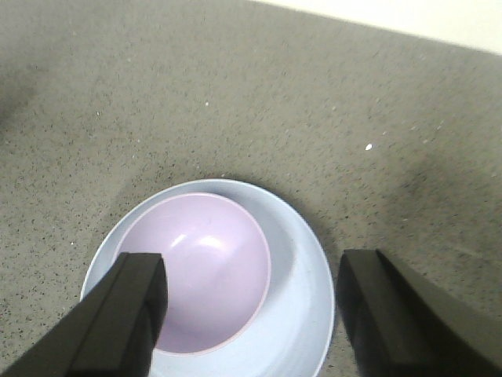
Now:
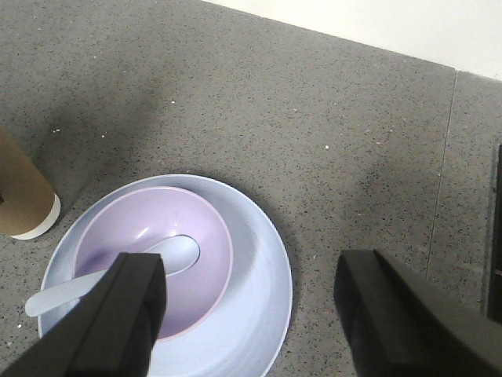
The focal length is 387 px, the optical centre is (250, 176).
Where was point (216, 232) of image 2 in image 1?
[252, 241]
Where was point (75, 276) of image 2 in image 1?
hidden
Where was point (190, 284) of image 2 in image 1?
[228, 293]
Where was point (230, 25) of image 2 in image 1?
[264, 20]
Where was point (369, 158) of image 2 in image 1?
[415, 158]
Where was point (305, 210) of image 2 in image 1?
[346, 215]
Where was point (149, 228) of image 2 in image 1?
[183, 235]
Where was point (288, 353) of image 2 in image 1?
[330, 367]
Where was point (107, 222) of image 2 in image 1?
[144, 230]
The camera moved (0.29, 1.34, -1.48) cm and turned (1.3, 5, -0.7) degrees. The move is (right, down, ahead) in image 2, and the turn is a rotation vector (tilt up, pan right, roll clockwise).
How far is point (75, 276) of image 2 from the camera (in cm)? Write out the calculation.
In image 1: hidden, so can't triangulate
Depth by eye ≈ 32.7 cm
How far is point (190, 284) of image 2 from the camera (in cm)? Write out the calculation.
In image 1: (228, 293)
Lens distortion: small
Without the rotation = (228, 293) rotated by (-1.3, -5, 0.7) degrees = (192, 303)
Shift in y = 303 − 284 = 19 px
Pixels from centre = 303 − 176 = 127 px
Depth = (focal length × move down − pixels from centre × move ahead) / shift = (387 × 1.34 − 127 × (-1.48)) / 19 = (518.58 − (-187.96)) / 19 = 706.54 / 19 = 37.2 cm
